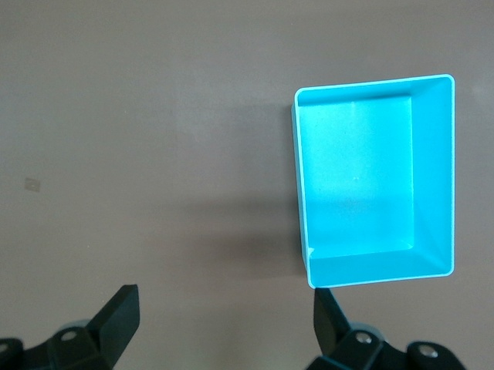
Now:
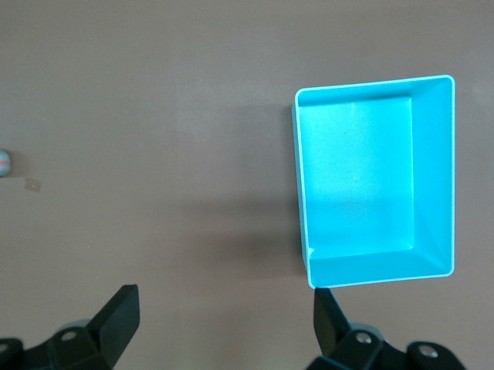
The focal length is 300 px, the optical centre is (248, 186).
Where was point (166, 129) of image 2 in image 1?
[165, 128]
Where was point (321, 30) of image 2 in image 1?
[321, 29]
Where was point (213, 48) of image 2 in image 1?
[212, 47]
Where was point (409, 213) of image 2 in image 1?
[409, 212]
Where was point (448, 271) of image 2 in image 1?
[448, 271]
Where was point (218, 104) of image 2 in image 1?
[218, 104]
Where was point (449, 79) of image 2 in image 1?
[449, 79]
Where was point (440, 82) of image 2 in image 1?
[439, 82]
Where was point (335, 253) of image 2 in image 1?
[335, 252]
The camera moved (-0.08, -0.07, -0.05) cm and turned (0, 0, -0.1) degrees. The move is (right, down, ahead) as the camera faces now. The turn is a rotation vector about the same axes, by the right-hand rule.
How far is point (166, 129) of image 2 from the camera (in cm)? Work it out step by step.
Match in image 1: (165, 128)
Lens distortion: small
With the camera's turn undone = (165, 128) rotated by (0, 0, 0.1) degrees = (165, 128)
Shift in x = 165 - 166 = -1 px, too small to triangulate
Estimated depth ~ 54.9 cm
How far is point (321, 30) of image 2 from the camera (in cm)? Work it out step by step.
Match in image 1: (321, 29)
Lens distortion: small
With the camera's turn undone = (321, 29) rotated by (0, 0, 0.1) degrees = (321, 29)
Shift in y = 29 - 30 = -1 px, too small to triangulate
Estimated depth ~ 52.7 cm
